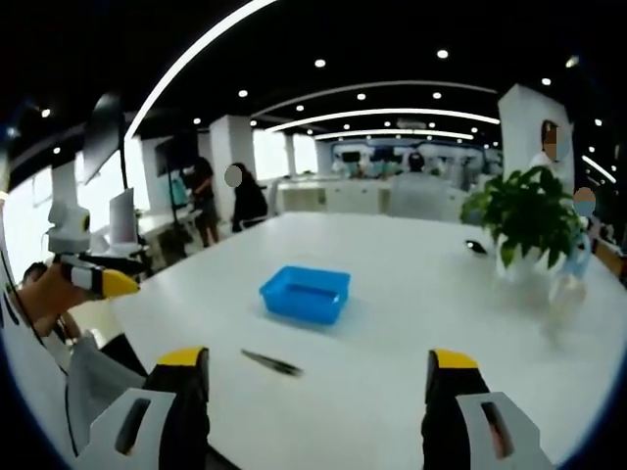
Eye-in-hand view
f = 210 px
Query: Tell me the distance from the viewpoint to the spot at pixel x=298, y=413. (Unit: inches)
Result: 8.6 inches from the camera.
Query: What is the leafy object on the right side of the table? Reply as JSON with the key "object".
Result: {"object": "potted plant"}
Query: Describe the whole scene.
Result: A wide-angle view shows a large white table in an open office, with a blue plastic tray, a slim dark tool and a leafy green plant on it. Gripper jaws with yellow tips reach in from the bottom edge, and another similar gripper is visible at the left. People, desks and bright windows are in the background under a dark ceiling with curved strip lights.
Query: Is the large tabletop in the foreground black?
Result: No, it's white.
